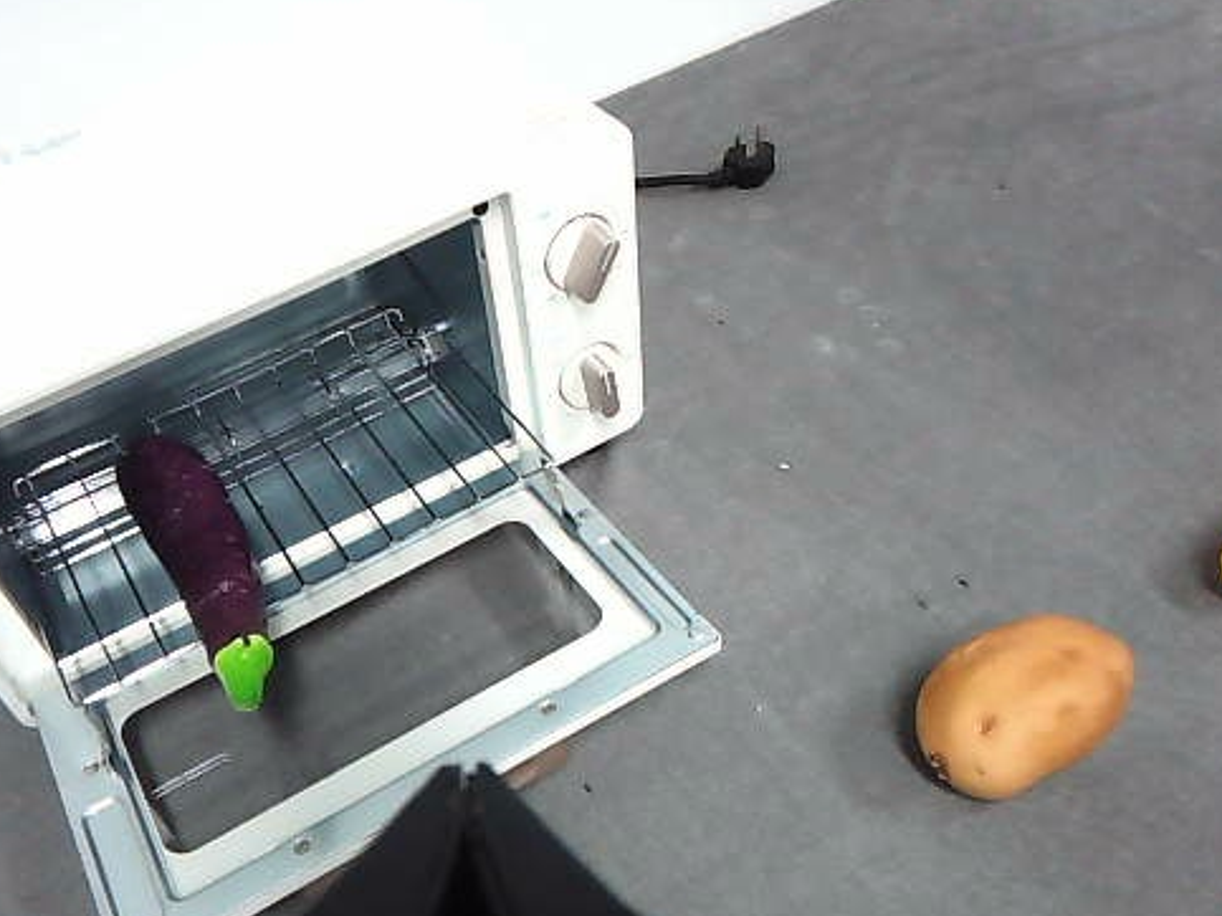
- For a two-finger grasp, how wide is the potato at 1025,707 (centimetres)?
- about 6.2 cm
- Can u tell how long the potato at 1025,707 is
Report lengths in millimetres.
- about 94 mm
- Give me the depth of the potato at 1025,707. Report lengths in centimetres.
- about 46.0 cm
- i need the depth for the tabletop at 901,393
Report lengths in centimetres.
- about 65.7 cm
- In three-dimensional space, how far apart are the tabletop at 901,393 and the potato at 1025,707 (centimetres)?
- about 25.3 cm
